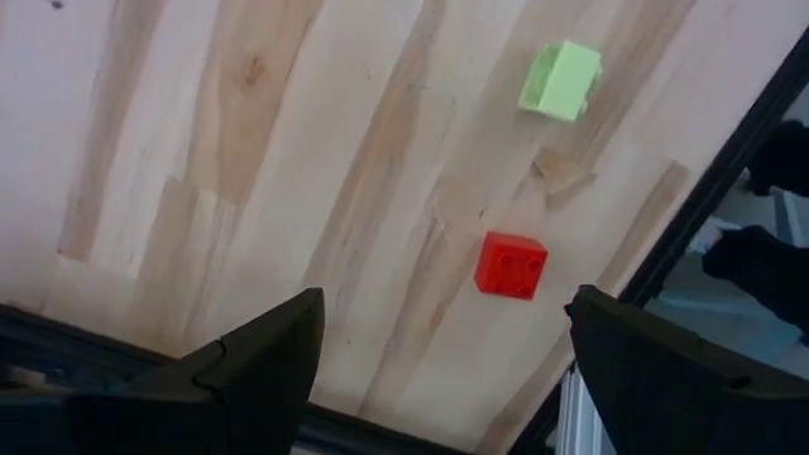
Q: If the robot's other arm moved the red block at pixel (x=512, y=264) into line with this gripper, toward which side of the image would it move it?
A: left
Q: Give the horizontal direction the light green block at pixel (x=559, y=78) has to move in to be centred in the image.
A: left
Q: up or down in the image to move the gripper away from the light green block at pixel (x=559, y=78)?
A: down
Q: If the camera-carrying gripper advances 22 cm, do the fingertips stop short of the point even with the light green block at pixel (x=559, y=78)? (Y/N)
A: N
